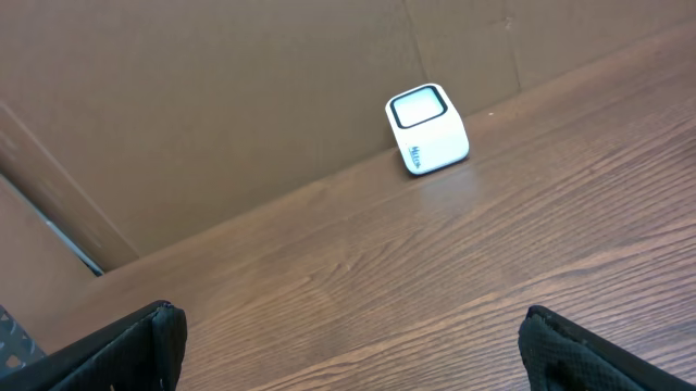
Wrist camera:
lens-to-point (348, 317) distance: 334 millimetres
range to point (321, 124): 604 millimetres
point (531, 213)/point (497, 87) closer to camera: point (531, 213)
point (531, 213) ↔ point (212, 138) distance: 509 millimetres
point (620, 189) or point (212, 138) in front: point (620, 189)
point (86, 86) depth: 565 millimetres
